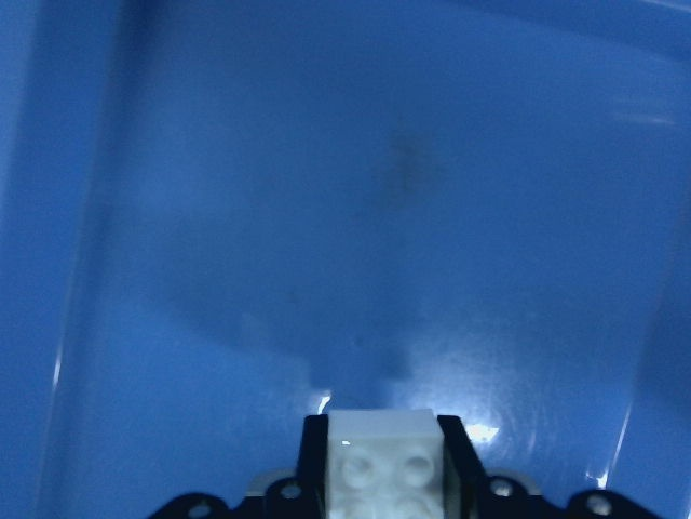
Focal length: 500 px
**Next, the distance between the surface at (x=561, y=314) and the surface at (x=328, y=81). (Unit: millimetres)**
122 millimeters

**Find the depth of the surface at (x=561, y=314). (Unit: millimetres)**
189 millimeters

**Please report the distance between the lens and the surface at (x=462, y=171). (Unit: millimetres)**
182 millimeters

**What's the spatial distance between the surface at (x=140, y=196) and the surface at (x=537, y=239) (millimetres)?**
145 millimeters

**For this image, determine the depth of the surface at (x=66, y=123). (Unit: millimetres)**
173 millimeters

**quick q: the surface at (x=537, y=239) under 400 millimeters from the cam?**
yes

